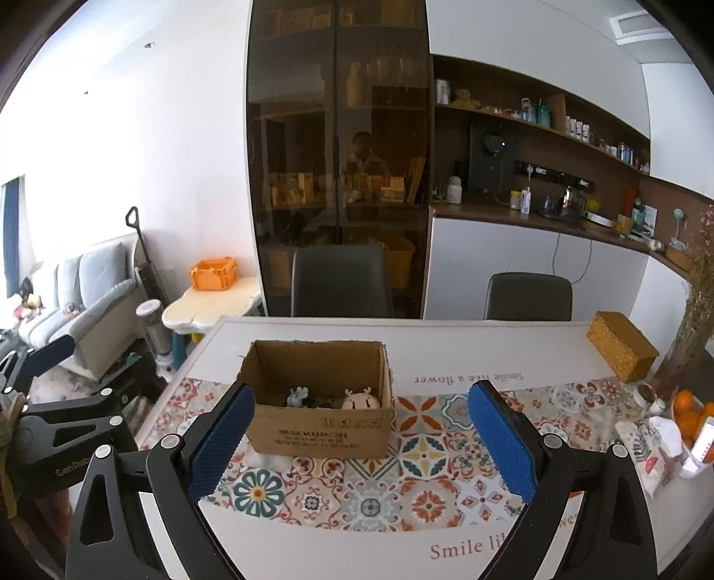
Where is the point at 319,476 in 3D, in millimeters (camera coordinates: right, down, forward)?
(-69, 281, 392)

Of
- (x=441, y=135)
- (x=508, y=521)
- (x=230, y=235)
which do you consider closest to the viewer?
(x=508, y=521)

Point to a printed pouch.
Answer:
(647, 451)

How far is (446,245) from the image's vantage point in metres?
1.131

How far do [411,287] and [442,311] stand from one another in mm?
240

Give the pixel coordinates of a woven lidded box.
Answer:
(623, 346)

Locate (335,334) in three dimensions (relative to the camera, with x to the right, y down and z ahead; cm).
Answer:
(-7.0, 7.6, 75.2)

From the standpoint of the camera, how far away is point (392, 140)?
1.074m

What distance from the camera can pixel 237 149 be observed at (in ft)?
4.440

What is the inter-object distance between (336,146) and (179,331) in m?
1.257

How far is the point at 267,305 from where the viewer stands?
58.00 inches

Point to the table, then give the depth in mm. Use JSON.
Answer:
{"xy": [491, 353], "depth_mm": 661}

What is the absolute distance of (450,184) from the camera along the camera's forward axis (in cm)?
122.9

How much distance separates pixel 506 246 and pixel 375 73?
987 mm

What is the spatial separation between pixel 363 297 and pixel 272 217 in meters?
0.646

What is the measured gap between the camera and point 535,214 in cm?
119.9

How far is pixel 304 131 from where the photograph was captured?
40.95 inches

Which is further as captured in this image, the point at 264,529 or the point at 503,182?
the point at 503,182

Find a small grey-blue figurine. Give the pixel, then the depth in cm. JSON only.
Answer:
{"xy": [298, 396], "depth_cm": 47.2}

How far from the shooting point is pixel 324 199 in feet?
4.033

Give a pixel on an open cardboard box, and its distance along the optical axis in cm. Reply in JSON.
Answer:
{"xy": [321, 428], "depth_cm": 36.7}

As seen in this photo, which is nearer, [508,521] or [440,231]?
[508,521]
